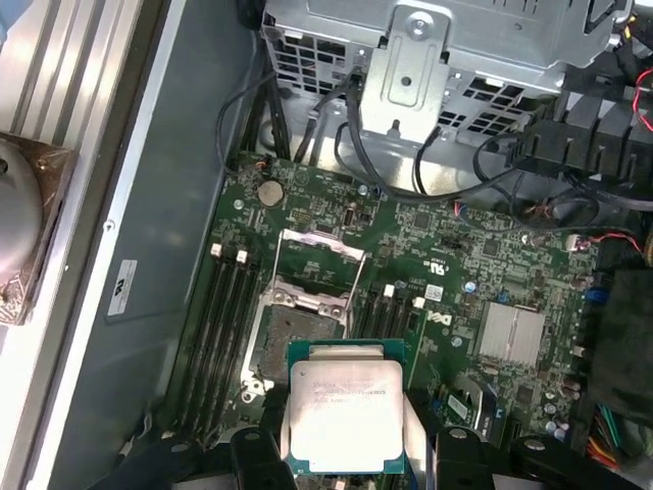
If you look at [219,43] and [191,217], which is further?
[191,217]

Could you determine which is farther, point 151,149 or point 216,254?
point 216,254

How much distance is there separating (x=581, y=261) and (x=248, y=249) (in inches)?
10.45

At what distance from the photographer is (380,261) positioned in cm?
32.2

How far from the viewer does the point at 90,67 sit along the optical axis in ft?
1.18

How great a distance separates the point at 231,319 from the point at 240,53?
0.20 m

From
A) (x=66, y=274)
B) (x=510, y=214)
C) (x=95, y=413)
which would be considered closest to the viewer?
(x=66, y=274)

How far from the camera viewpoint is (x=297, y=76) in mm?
316

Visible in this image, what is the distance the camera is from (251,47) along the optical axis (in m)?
0.32

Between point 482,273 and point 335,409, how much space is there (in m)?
0.21

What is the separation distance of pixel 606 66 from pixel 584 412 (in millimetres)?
241

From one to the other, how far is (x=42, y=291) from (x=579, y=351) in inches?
17.58

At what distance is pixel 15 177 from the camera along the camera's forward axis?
0.32 meters

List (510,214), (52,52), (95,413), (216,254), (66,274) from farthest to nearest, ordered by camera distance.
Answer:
1. (52,52)
2. (510,214)
3. (216,254)
4. (95,413)
5. (66,274)

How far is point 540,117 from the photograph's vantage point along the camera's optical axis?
0.26 meters

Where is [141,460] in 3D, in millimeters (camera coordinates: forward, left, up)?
(100, 46, -53)

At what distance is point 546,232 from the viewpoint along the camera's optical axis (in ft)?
1.05

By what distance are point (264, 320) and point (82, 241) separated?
0.544 ft

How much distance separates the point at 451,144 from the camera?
0.34 meters

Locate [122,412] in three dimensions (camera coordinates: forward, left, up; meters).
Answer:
(0.259, 0.130, -0.105)

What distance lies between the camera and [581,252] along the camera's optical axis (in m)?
0.32

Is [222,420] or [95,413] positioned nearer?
[95,413]

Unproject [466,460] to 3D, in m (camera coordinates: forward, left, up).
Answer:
(0.097, -0.034, -0.051)
